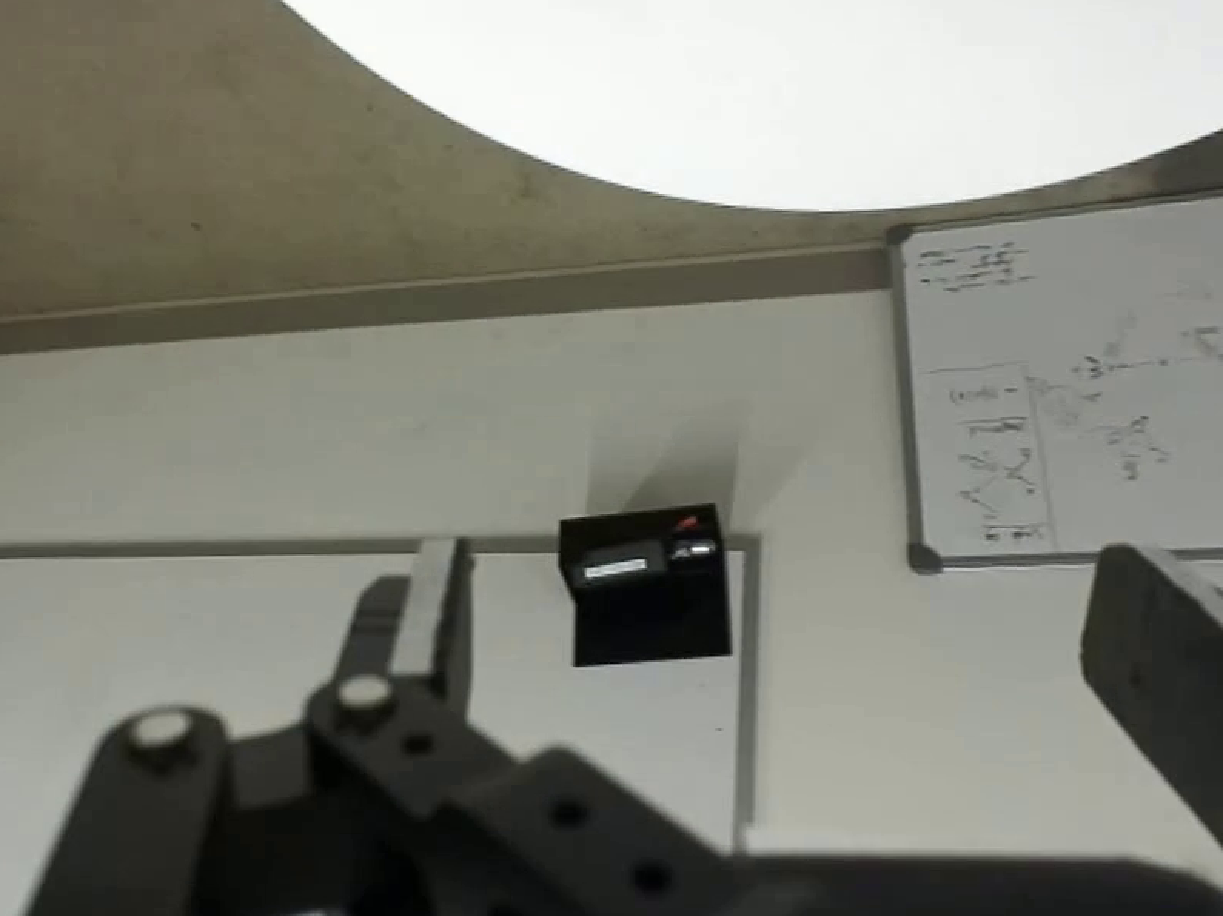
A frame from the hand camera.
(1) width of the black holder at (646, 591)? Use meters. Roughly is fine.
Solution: 0.20 meters
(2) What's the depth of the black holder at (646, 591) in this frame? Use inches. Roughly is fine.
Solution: 58 inches
